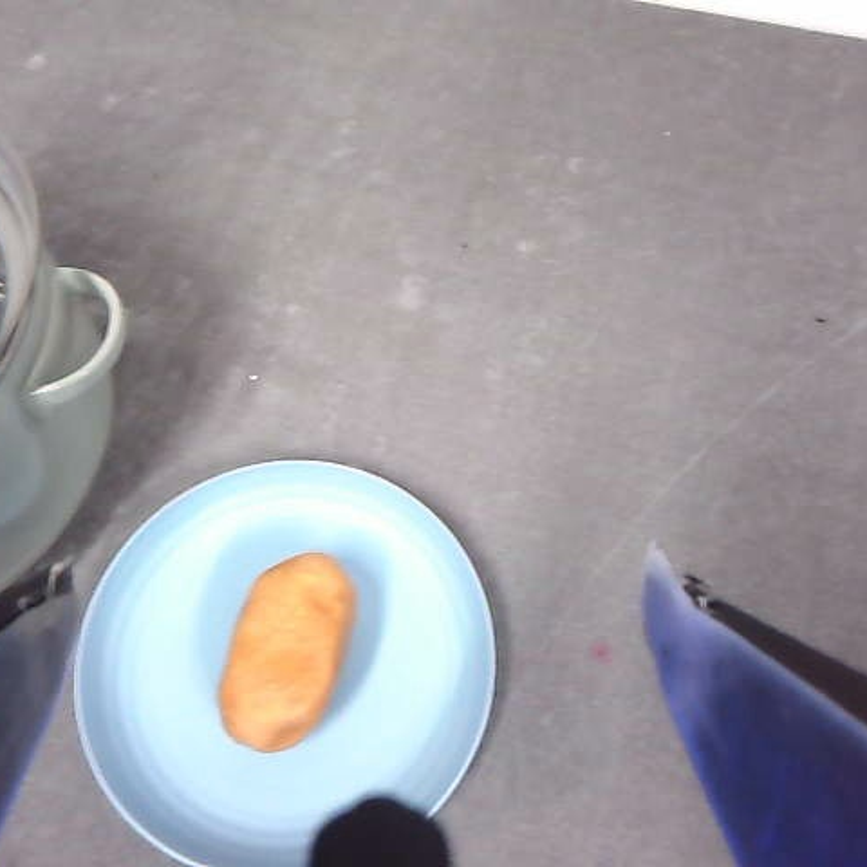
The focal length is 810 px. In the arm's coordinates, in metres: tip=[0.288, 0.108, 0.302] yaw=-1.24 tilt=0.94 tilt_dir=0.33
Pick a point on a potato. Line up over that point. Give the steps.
Potato: pixel (286, 651)
Going straight down, the gripper lands at: (357, 820)
Error right in the picture: about -0.032 m
Error up in the picture: about 0.060 m
Picture right, in the arm's axes = (cos(yaw), sin(yaw)) = (cos(-1.24), sin(-1.24)) = (0.325, -0.946)
Picture up, in the arm's axes = (-sin(yaw), cos(yaw)) = (0.946, 0.325)
Move = error right * picture right + error up * picture up = -0.032 * (0.325, -0.946) + 0.060 * (0.946, 0.325) = (0.046, 0.050) m
Target = tip + move = (0.288, 0.108) + (0.046, 0.050) = (0.334, 0.158) m
Length of the move = sqrt(0.046^2 + 0.050^2) = 0.068 m
Lined up to begin with (within 0.02 m)? 0.068 >= 0.02, so no
